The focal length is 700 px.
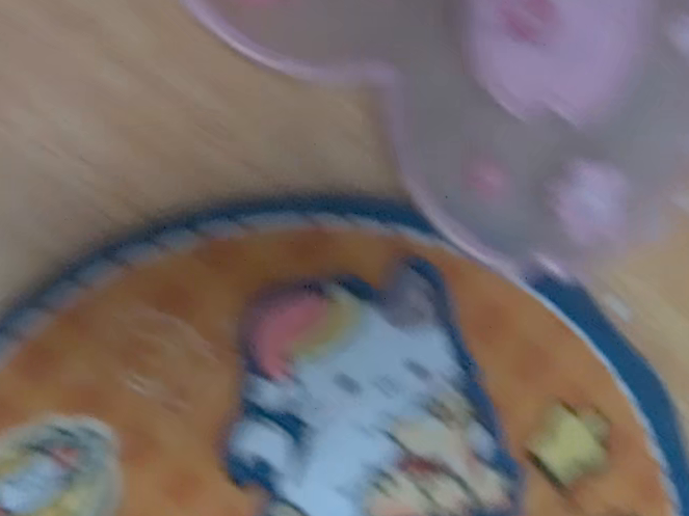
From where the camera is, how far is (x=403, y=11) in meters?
0.140

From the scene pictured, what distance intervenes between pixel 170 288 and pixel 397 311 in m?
0.046

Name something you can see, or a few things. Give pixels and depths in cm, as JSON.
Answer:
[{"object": "round cartoon-cat coaster", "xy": [296, 473], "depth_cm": 14.7}]

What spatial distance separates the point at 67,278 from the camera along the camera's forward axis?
12.7cm

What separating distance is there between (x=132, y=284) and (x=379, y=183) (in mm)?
52

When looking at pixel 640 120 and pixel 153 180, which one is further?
pixel 640 120

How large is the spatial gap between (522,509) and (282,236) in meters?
0.076

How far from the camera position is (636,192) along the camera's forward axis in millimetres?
161

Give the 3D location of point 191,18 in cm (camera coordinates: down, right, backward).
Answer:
(-4.2, -2.9, -12.8)

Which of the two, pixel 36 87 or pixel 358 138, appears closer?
pixel 36 87

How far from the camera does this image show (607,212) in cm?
15.9

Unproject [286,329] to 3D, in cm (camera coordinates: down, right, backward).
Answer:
(1.3, -1.3, -14.2)

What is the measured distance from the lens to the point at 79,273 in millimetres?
128

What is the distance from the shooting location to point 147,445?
0.136 meters

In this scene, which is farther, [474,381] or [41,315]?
[474,381]

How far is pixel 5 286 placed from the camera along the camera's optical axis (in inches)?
4.87

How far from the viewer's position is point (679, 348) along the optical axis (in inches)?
6.68

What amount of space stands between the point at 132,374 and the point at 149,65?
2.23 inches
